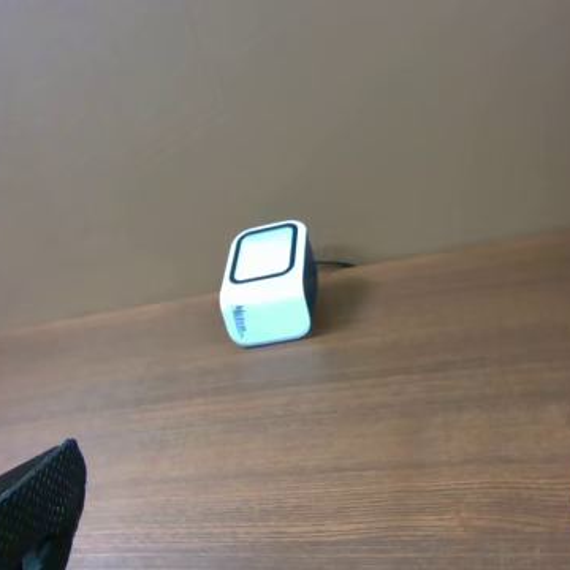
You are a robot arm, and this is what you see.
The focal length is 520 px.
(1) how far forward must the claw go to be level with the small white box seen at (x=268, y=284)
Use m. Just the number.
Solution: 0.387
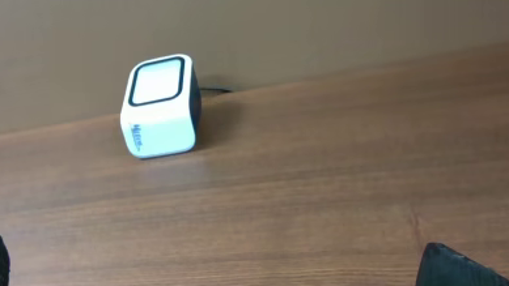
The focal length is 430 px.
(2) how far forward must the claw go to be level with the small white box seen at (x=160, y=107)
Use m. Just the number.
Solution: 0.387
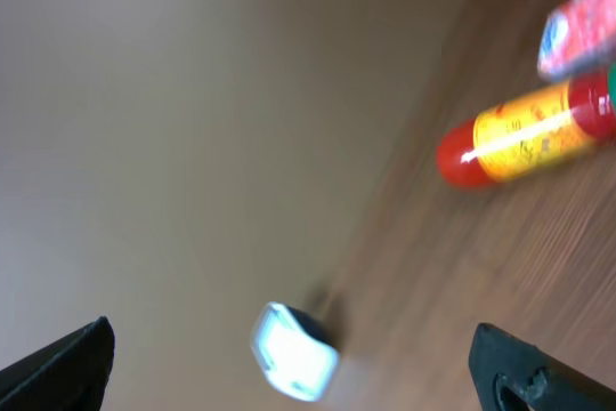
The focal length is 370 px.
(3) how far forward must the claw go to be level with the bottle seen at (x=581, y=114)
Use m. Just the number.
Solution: 0.170
